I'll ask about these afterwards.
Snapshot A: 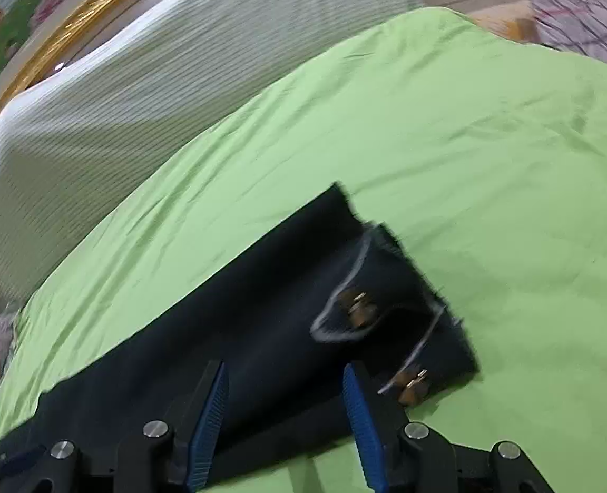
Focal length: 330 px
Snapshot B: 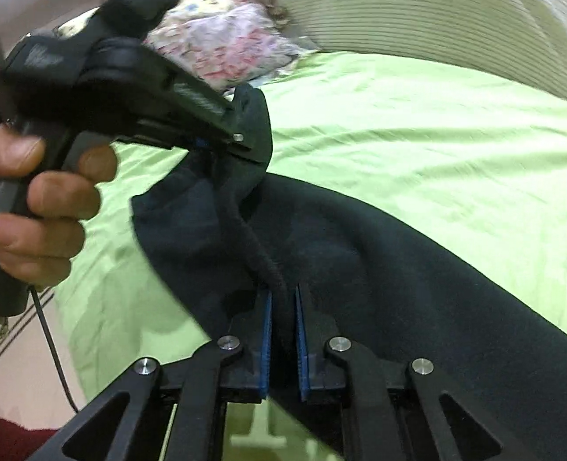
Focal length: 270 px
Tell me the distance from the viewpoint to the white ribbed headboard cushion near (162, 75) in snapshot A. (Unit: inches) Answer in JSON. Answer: {"value_in": 18.8}
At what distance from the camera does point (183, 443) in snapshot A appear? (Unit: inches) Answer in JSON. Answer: {"value_in": 2.8}
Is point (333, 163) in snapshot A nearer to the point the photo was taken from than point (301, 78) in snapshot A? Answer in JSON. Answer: {"value": true}
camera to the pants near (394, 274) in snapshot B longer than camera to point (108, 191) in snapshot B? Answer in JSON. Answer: {"value": false}
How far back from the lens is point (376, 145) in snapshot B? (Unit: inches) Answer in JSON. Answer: {"value_in": 11.8}
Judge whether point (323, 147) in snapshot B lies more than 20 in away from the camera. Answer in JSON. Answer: {"value": false}
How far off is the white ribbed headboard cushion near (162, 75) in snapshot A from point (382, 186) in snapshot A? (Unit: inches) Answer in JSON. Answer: {"value_in": 17.5}
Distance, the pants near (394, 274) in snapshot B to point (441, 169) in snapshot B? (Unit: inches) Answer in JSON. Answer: {"value_in": 6.9}
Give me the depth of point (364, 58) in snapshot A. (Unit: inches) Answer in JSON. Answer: {"value_in": 18.8}
